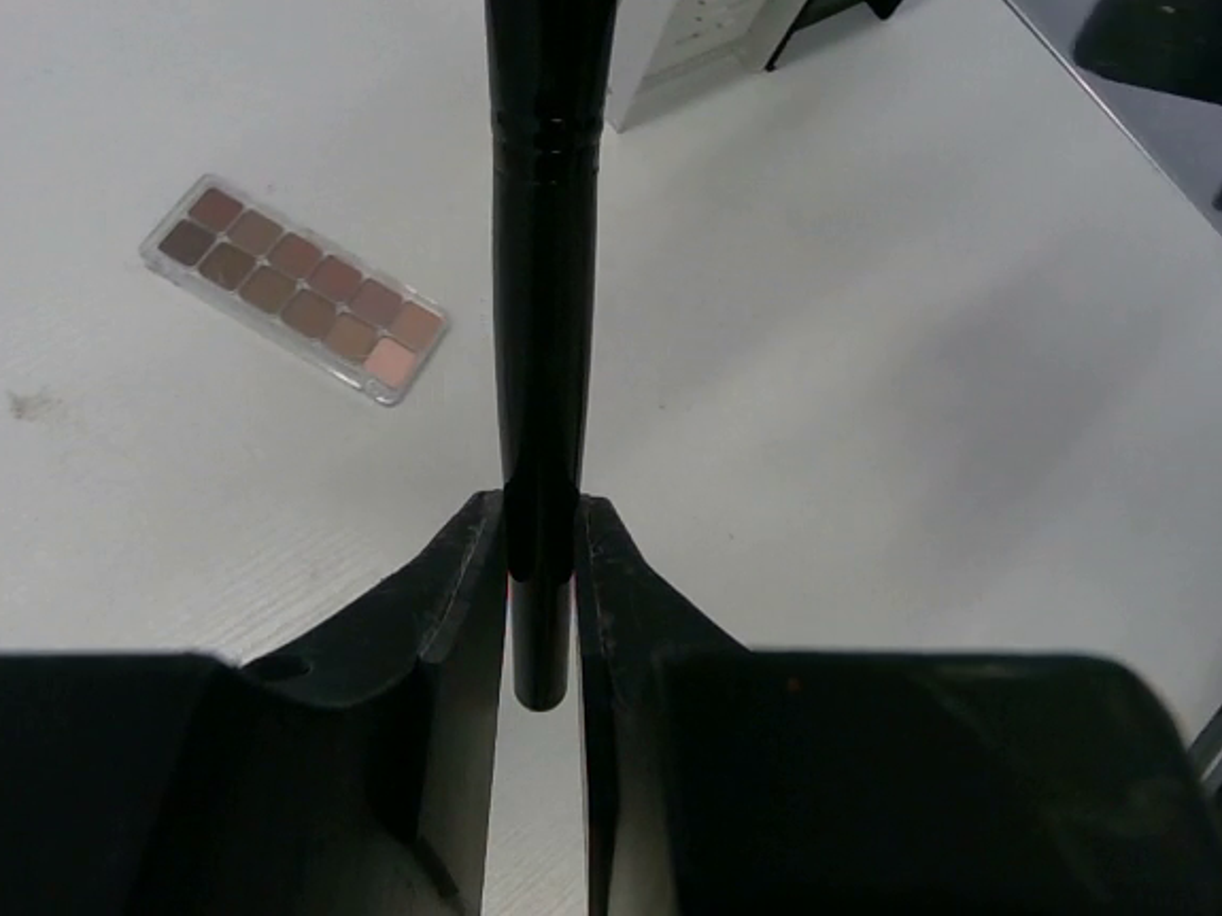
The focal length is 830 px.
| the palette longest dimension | 5.2 inches. |
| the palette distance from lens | 14.6 inches. |
